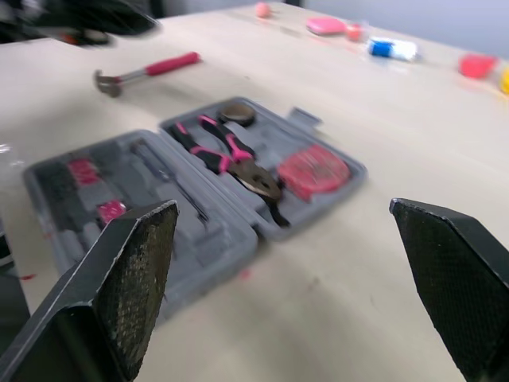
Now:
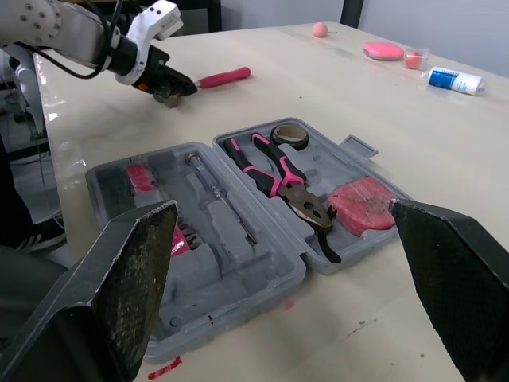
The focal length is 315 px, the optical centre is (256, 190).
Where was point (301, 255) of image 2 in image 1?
[252, 226]
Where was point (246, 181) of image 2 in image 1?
[194, 162]
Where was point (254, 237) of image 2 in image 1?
[205, 215]
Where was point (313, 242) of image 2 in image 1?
[264, 212]
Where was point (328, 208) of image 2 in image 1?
[277, 178]
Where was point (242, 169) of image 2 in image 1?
[190, 151]
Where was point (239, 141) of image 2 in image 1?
[186, 124]
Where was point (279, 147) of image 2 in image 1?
[226, 126]
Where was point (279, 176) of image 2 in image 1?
[228, 154]
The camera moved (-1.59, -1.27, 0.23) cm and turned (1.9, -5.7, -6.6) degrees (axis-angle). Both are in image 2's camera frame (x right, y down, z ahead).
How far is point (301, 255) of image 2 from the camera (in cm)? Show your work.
In image 1: (252, 226)
Lens distortion: small
Corrected for the turn = (252, 226) rotated by (-1.9, 5.7, 6.6) degrees = (279, 238)
Shift in x = 279 - 301 = -22 px
Pixels from centre = 279 - 256 = 23 px
Depth = (focal length · move right - pixels from centre · move ahead) / shift = (315 · (-1.59) - 23 · 0.23) / (-22) = (-500.85 - 5.29) / (-22) = -506.14 / (-22) = 23.0 cm
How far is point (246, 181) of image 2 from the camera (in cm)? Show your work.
In image 1: (194, 162)
Lens distortion: small
Corrected for the turn = (194, 162) rotated by (-1.9, 5.7, 6.6) degrees = (229, 168)
Shift in x = 229 - 246 = -17 px
Pixels from centre = 229 - 256 = -27 px
Depth = (focal length · move right - pixels from centre · move ahead) / shift = (315 · (-1.59) - (-27) · 0.23) / (-17) = (-500.85 - (-6.21)) / (-17) = -494.64 / (-17) = 29.1 cm
